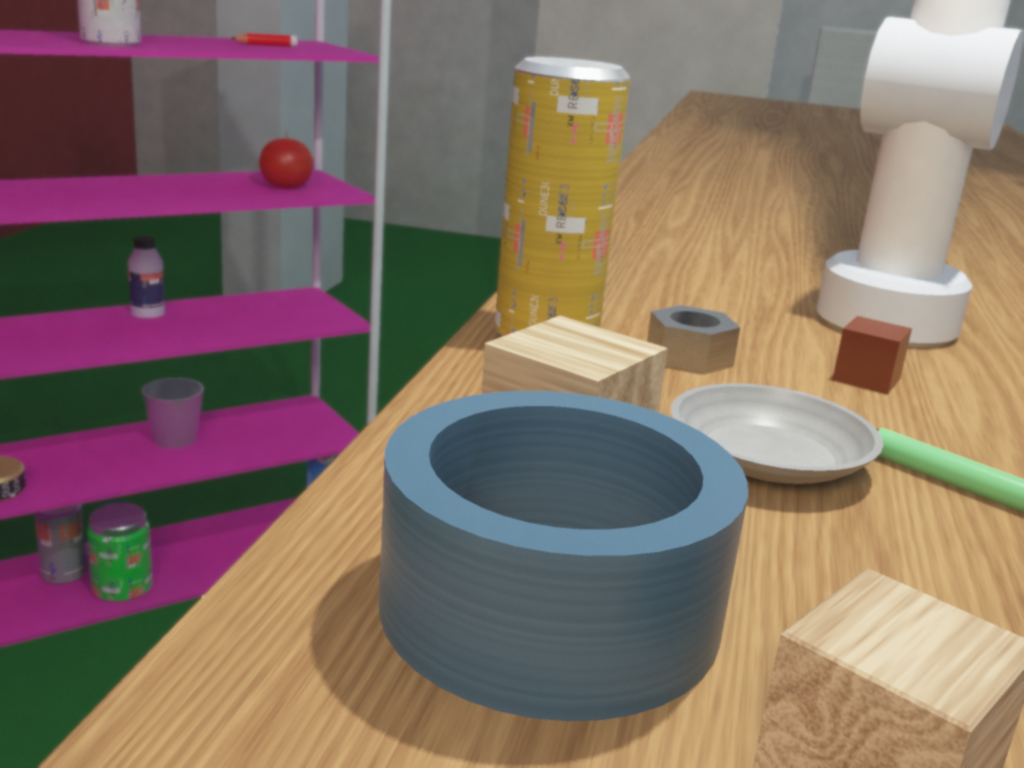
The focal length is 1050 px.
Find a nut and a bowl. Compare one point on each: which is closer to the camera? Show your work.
Nut: at (692, 341), depth: about 49.7 cm
Bowl: at (780, 431), depth: about 43.4 cm
Depths: 43.4 < 49.7
Answer: bowl
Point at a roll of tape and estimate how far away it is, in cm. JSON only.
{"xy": [554, 586], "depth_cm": 24.8}
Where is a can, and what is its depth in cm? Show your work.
Location: (560, 191)
Edge pixels: (505, 195), (614, 203)
Size in the image = sqrt((614 - 505)^2 + (203 - 195)^2) = 109 px
Physical size: about 5.1 cm
Distance from the camera = focal length * physical size / size in the image = 1050 * 5.1 / 109 = 49.1 cm
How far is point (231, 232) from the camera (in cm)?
276.0
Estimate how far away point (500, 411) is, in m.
0.322
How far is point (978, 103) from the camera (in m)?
0.516
